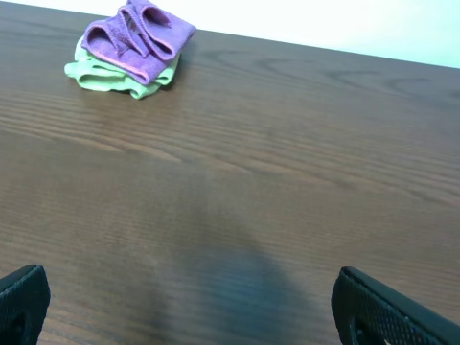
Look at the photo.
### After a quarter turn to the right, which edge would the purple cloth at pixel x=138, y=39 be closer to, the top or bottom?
top

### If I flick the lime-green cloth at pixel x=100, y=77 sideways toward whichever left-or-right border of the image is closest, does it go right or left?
left

